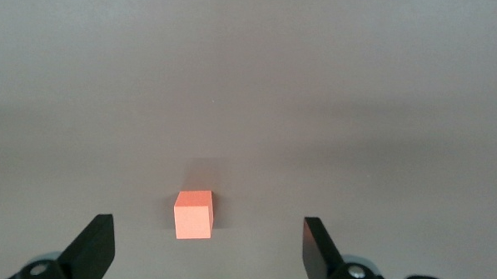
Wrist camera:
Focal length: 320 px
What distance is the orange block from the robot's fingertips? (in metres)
about 0.414 metres

